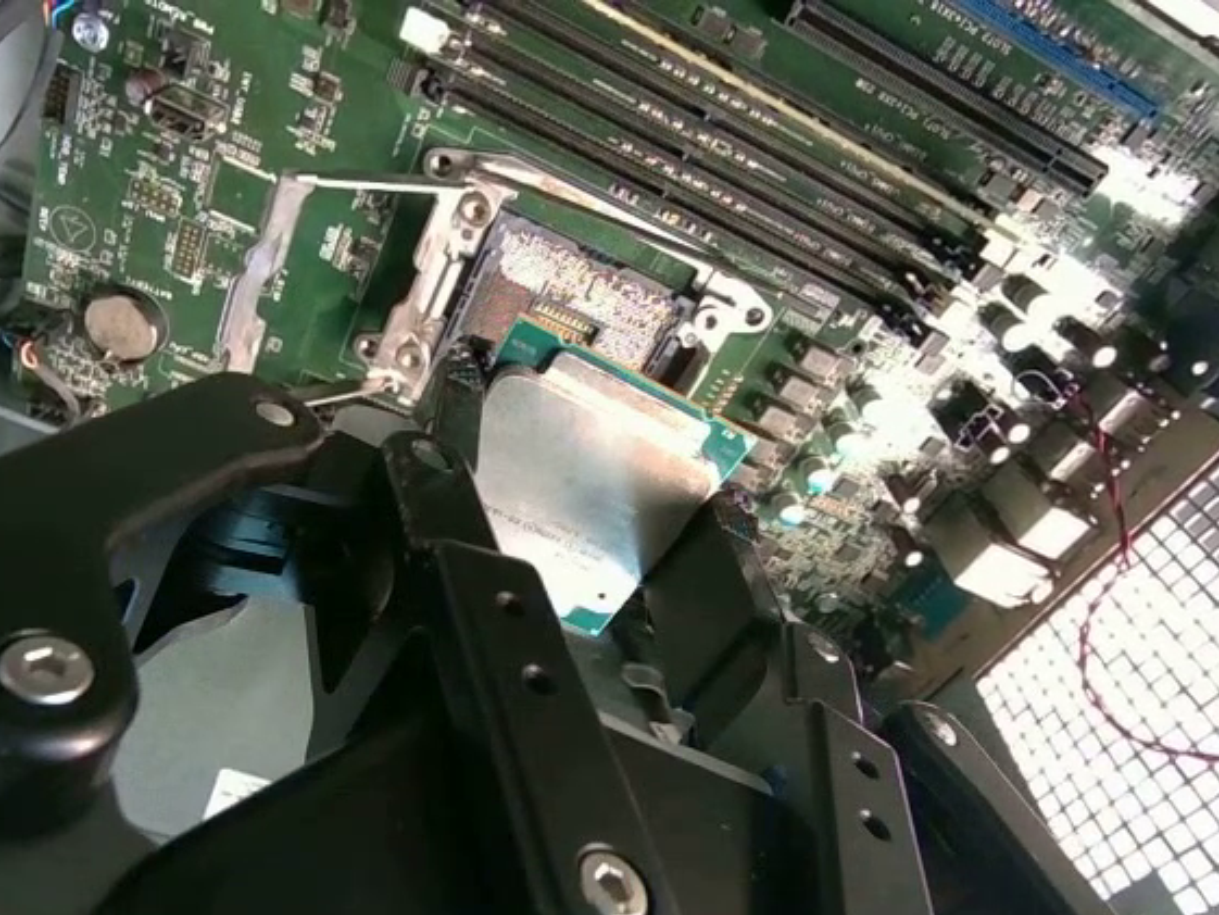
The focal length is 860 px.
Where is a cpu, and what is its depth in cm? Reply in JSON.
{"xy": [594, 466], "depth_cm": 14.2}
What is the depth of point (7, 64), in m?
0.221
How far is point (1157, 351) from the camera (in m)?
0.233
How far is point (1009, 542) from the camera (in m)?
0.251
